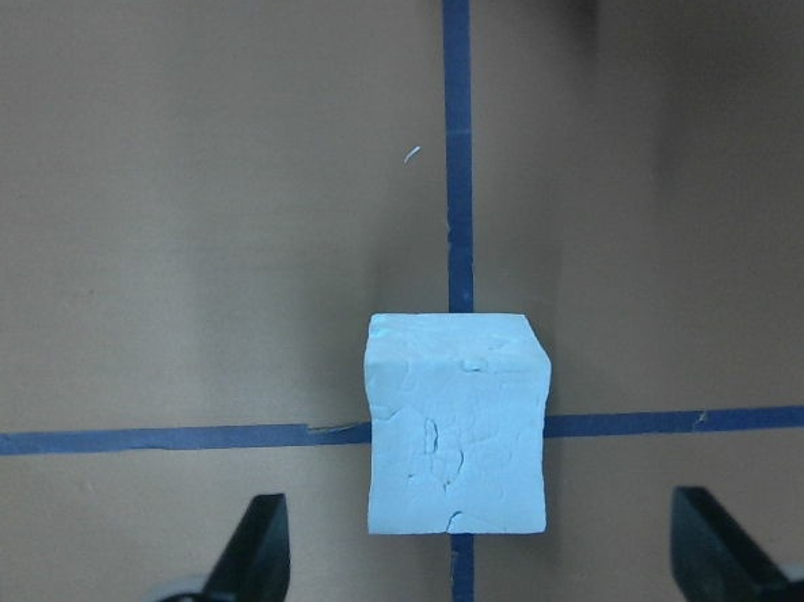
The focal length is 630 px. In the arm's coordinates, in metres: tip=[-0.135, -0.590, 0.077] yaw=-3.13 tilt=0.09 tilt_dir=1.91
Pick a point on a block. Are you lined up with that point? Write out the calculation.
Block: pixel (457, 381)
Where the gripper would land: (464, 445)
Gap right in the image ≈ -0.002 m
Gap up in the image ≈ 0.021 m
Image right, in the arm's axes = (cos(yaw), sin(yaw)) = (cos(-3.13), sin(-3.13)) = (-1.000, -0.012)
Image up, in the arm's axes = (-sin(yaw), cos(yaw)) = (0.012, -1.000)
Move = gap right * image right + gap up * image up = -0.002 * (-1.000, -0.012) + 0.021 * (0.012, -1.000) = (0.002, -0.021) m
Target = tip + move = (-0.135, -0.590) + (0.002, -0.021) = (-0.133, -0.611) m
Distance to move = sqrt(0.002^2 + (-0.021)^2) = 0.021 m
Lined up (within 0.02 m)? 0.021 >= 0.02, so no
